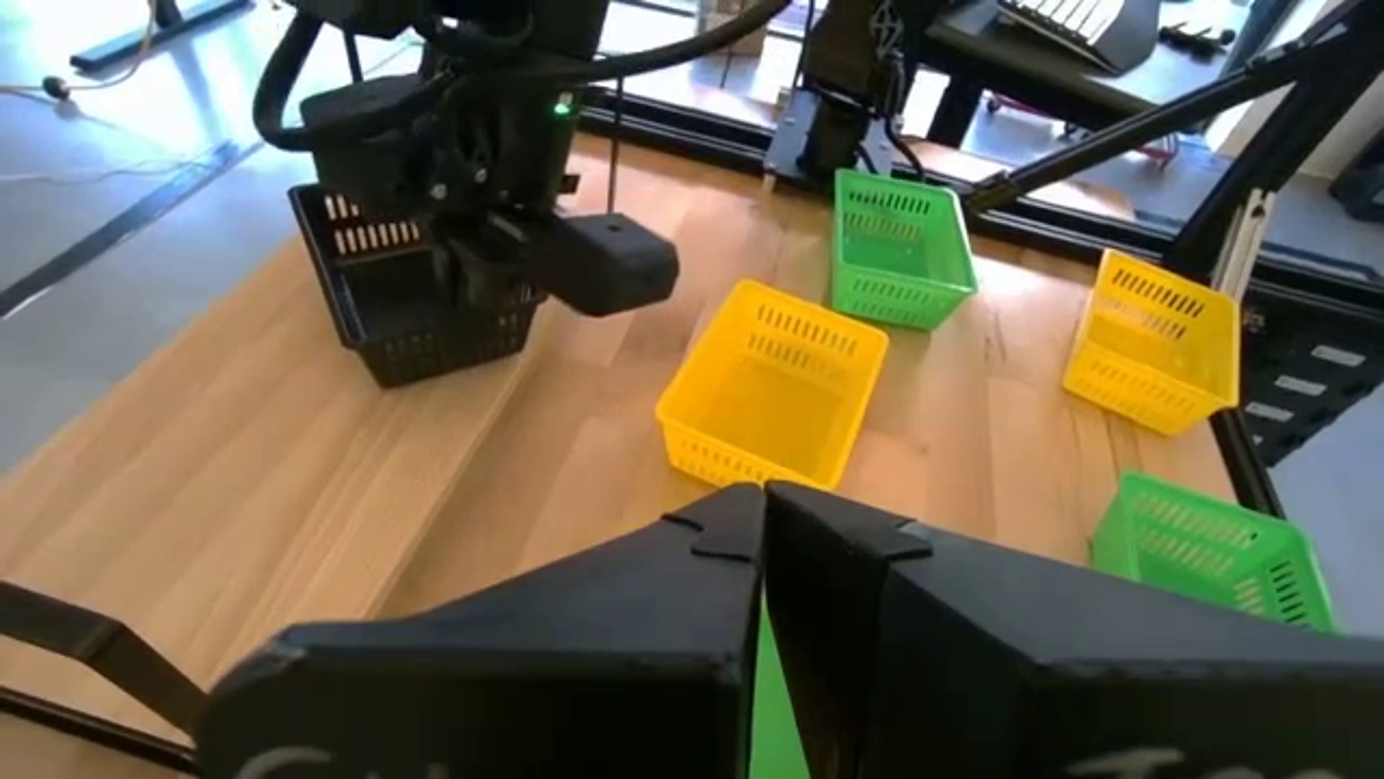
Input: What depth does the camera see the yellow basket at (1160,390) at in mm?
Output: 543
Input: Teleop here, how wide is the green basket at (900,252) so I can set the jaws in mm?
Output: 123
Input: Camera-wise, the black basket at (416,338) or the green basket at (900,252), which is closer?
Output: black basket
